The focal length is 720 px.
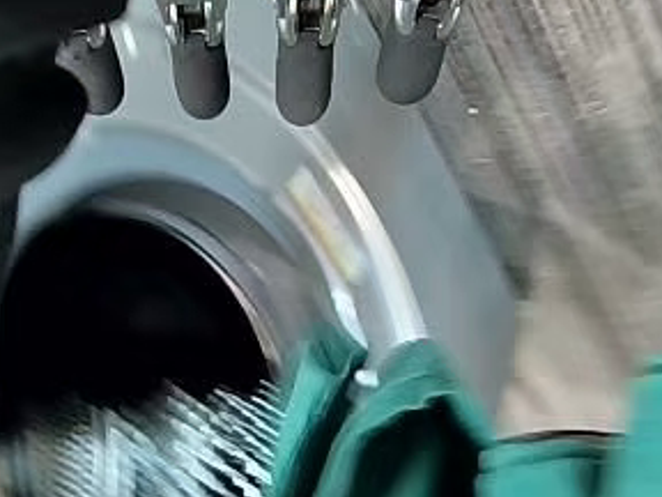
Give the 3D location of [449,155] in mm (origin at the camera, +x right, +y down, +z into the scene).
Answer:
(110, -88, 718)

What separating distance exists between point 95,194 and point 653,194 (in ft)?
1.611

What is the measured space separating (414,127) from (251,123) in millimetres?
215

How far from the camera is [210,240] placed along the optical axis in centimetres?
47.3

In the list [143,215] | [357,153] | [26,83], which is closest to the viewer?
[26,83]

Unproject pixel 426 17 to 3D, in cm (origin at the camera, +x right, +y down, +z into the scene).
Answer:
(2.1, -5.2, 17.3)

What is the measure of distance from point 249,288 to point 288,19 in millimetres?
323

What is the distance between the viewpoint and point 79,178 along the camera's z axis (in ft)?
1.352

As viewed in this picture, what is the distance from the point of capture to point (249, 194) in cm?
50.3

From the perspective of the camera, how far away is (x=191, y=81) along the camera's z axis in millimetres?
190

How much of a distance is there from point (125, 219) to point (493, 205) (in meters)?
0.412

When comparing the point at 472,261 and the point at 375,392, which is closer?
the point at 375,392

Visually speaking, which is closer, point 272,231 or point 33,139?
point 33,139

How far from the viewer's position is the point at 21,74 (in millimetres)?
62

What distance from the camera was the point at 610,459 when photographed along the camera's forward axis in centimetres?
7.5

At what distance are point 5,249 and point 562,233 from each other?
69.2 centimetres

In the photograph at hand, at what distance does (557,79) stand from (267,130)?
26.7 centimetres

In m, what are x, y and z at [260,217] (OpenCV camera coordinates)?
(-0.050, -0.022, 0.506)

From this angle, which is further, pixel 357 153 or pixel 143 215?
pixel 357 153

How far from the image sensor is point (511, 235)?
74.7 cm

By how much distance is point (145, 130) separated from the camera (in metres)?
0.452

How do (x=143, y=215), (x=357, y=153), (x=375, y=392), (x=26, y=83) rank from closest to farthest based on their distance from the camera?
(x=26, y=83)
(x=375, y=392)
(x=143, y=215)
(x=357, y=153)

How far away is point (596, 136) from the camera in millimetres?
664
